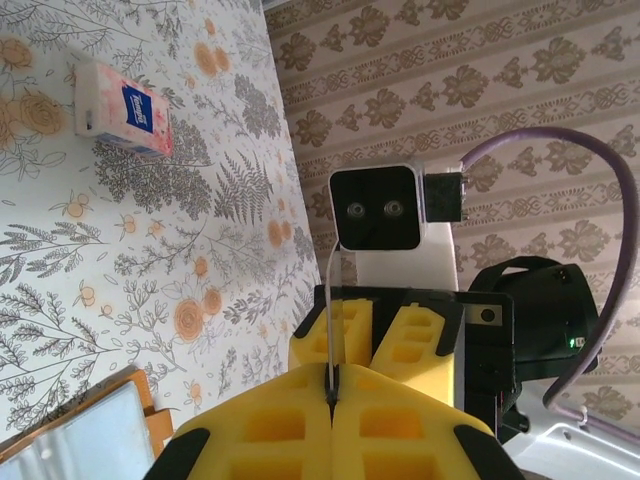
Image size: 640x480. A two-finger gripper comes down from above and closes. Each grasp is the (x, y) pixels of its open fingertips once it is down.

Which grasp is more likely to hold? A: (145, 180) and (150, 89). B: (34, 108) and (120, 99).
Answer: A

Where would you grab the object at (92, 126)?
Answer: [[77, 150], [87, 58]]

